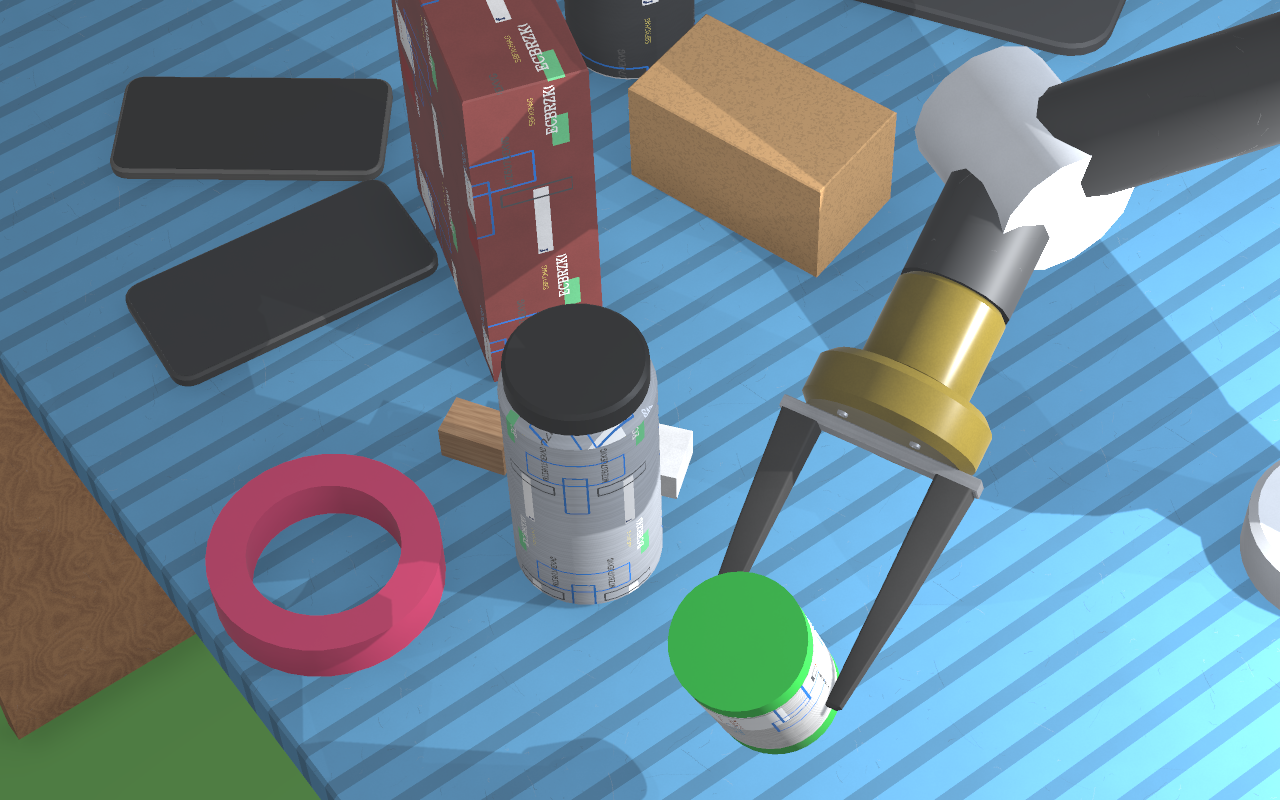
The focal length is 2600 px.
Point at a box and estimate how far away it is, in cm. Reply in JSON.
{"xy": [761, 144], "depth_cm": 135.8}
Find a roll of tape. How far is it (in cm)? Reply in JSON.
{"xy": [344, 630], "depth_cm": 123.8}
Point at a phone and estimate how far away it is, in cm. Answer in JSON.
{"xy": [280, 282], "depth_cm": 139.0}
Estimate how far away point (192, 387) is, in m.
1.359
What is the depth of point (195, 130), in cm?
145.9
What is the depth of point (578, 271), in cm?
130.9
